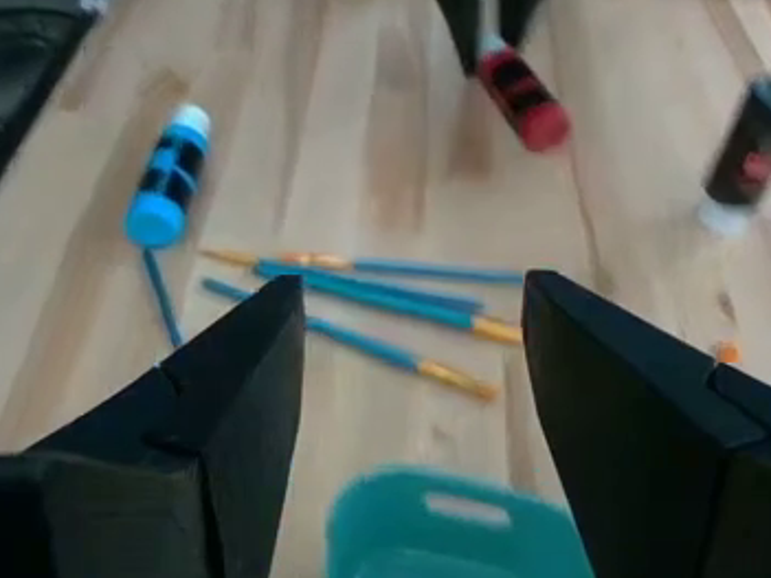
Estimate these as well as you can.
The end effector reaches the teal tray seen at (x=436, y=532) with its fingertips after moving 0.8 inches to the right, 7.0 inches down and 5.0 inches forward.
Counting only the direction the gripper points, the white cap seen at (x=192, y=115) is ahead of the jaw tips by 14.1 inches.
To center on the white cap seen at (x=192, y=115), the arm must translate left.
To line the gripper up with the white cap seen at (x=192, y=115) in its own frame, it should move 4.8 inches to the left and 2.5 inches down.
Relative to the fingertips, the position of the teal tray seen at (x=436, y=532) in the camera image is lower.
